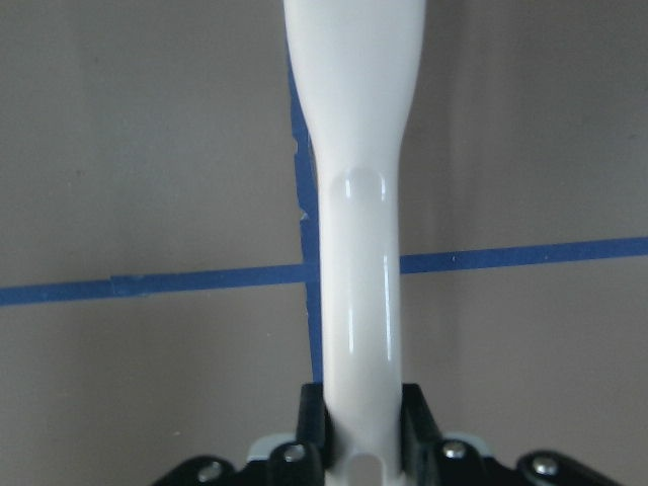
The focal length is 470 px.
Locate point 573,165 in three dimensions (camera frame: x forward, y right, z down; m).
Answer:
(0.236, 0.123, -0.038)

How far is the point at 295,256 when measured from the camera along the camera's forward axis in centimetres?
24.1

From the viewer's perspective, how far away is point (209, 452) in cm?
26.9

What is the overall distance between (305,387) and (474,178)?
5.45 inches

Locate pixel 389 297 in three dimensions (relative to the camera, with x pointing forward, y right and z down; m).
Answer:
(0.130, 0.016, 0.016)

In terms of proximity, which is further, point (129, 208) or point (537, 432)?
point (537, 432)

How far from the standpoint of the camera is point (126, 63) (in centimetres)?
21.5

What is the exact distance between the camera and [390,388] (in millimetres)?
130

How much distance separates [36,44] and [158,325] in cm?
14.7

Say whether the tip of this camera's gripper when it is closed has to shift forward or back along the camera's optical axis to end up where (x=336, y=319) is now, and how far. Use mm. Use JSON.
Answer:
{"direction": "back", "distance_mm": 29}

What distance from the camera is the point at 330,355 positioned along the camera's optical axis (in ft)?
0.433

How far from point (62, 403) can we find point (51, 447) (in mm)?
30

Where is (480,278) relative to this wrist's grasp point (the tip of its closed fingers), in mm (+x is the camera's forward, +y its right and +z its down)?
(90, 69, -39)

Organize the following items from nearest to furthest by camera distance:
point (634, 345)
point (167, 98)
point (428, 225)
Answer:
1. point (167, 98)
2. point (428, 225)
3. point (634, 345)

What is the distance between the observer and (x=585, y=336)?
0.853ft

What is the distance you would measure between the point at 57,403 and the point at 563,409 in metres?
0.287

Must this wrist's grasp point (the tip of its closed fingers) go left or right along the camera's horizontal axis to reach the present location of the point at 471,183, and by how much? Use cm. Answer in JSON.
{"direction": "right", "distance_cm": 6.1}

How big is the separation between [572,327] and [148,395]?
0.780ft

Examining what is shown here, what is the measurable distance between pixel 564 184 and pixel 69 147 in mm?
246

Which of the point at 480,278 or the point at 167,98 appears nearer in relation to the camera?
the point at 167,98

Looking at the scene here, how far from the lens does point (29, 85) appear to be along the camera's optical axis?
21.7cm

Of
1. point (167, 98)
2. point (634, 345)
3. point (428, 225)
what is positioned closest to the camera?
point (167, 98)

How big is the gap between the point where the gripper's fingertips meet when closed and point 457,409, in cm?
13.1

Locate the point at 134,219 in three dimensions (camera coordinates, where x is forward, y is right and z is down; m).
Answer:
(0.235, -0.098, -0.010)

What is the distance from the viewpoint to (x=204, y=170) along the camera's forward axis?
0.229m

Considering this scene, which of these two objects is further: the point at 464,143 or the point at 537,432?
the point at 537,432

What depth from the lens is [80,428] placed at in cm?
26.3
